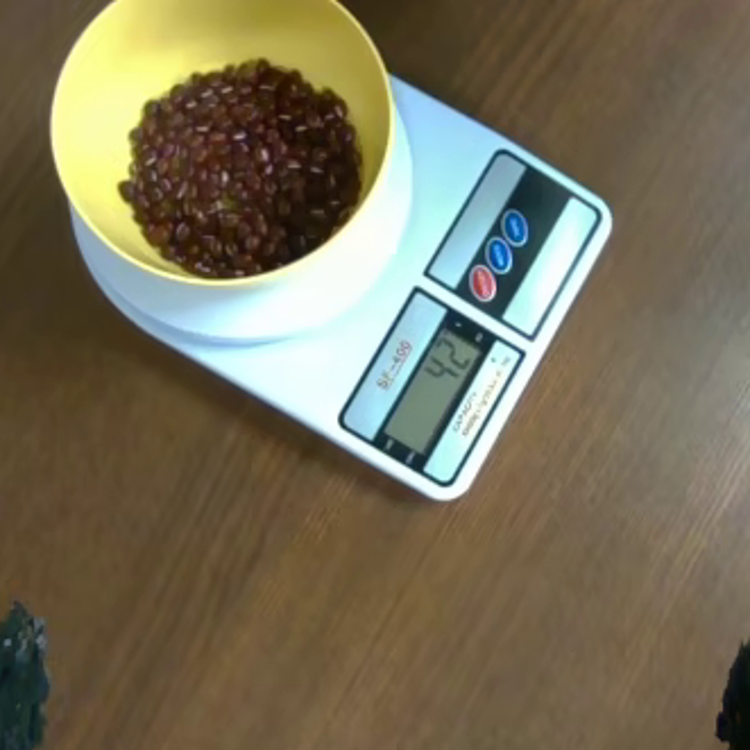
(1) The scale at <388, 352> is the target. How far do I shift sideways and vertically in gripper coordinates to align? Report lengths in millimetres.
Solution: Aligning the claw with the scale at <388, 352> in the gripper frame takes 4 mm to the left and 43 mm down.
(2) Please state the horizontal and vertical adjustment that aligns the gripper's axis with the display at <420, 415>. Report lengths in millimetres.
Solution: It's 10 mm to the right and 67 mm down in the gripper's frame.
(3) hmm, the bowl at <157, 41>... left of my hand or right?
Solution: Left, judging by the image.
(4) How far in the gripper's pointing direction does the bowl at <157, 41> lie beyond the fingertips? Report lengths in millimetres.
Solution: 244 mm along the approach axis.
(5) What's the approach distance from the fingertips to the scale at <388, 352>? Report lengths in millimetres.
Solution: Estimated 219 mm.
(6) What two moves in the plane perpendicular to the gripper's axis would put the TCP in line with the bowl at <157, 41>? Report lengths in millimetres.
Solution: To center the bowl at <157, 41> on the tool axis, the gripper moves 92 mm to the left and 75 mm up.
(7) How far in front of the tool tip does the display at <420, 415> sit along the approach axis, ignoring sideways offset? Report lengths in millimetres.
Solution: Approx. 207 mm.
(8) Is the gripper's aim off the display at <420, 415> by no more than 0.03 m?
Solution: No
